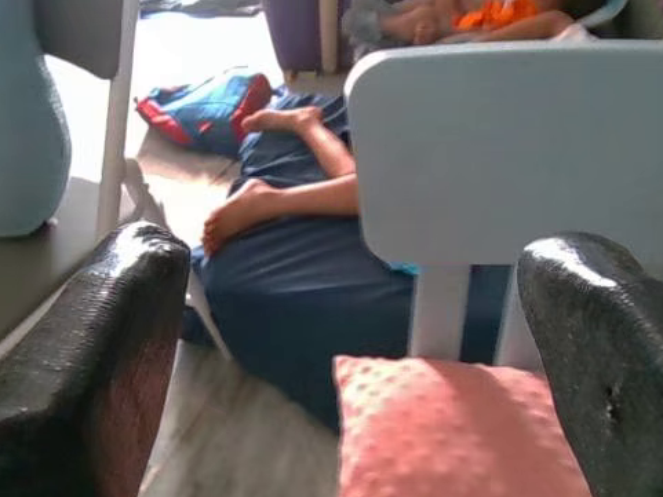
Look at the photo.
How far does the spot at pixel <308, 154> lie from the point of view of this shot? It's about 0.994 m away.
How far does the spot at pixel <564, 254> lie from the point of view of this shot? It's about 0.092 m away.
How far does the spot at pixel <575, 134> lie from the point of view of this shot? It's about 0.430 m away.
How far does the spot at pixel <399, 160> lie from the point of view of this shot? It's about 0.440 m away.
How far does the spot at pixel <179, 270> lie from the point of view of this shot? It's about 0.101 m away.
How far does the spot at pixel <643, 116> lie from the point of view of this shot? It's about 0.422 m away.
